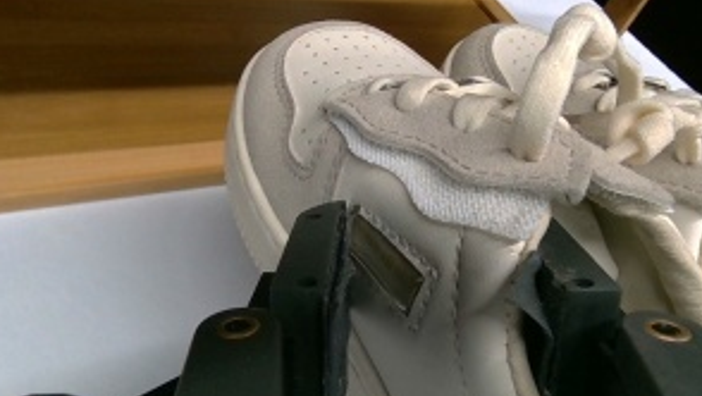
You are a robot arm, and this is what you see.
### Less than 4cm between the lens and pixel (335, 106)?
No

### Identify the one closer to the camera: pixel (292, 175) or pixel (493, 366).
Pixel (493, 366)

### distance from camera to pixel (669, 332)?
Approximately 6.9cm

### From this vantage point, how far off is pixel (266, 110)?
Approximately 13.5cm

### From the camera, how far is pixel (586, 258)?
Approximately 7.9cm

